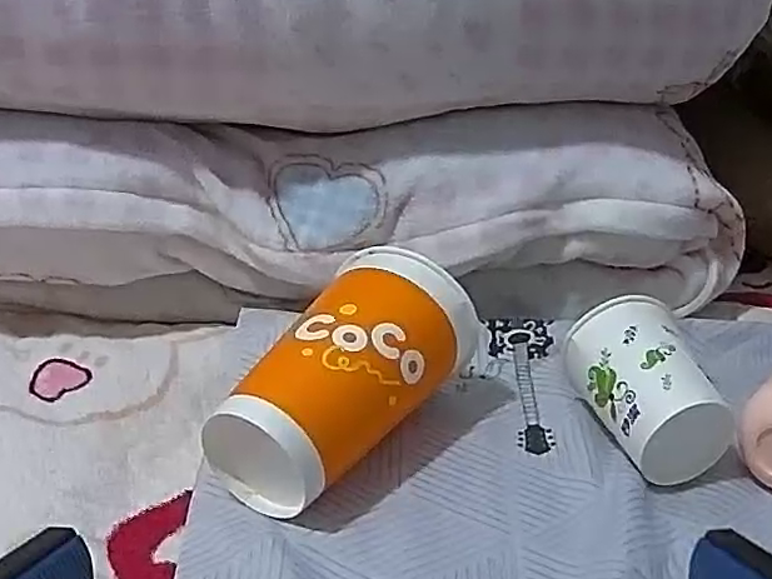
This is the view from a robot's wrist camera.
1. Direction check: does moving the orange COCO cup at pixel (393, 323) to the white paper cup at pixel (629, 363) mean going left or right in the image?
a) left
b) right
b
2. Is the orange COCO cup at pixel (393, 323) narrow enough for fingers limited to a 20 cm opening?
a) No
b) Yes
b
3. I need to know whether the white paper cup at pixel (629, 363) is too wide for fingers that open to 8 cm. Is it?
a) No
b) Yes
a
